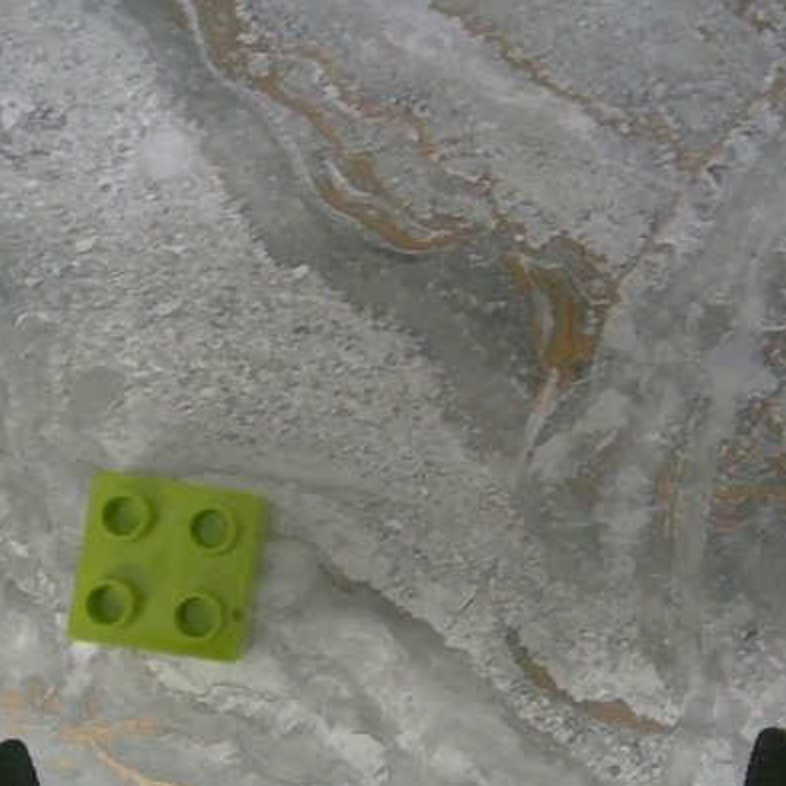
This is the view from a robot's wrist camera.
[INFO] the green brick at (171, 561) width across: 3.2 centimeters
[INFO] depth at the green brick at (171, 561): 14.3 centimeters
